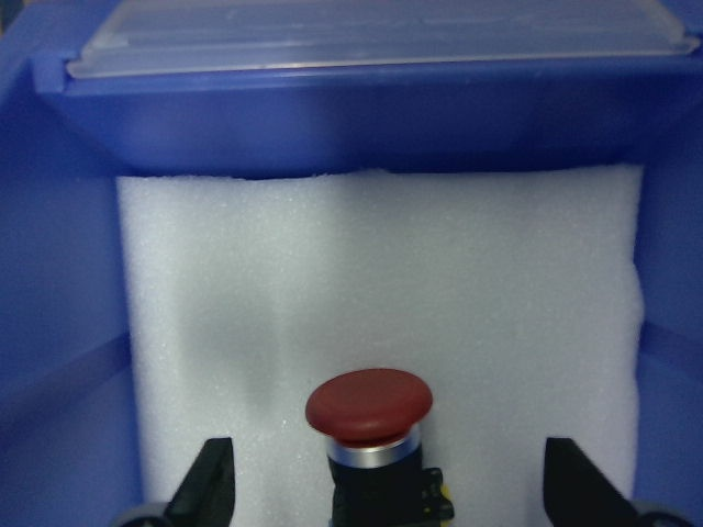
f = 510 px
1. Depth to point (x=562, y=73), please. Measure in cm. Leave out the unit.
12.8
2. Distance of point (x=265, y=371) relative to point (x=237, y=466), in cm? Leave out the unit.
3.6
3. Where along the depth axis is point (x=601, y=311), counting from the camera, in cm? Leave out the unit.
16.9
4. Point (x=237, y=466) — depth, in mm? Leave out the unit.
178
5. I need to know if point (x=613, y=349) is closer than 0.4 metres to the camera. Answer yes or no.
yes
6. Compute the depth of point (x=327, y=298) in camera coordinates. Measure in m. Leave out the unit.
0.170
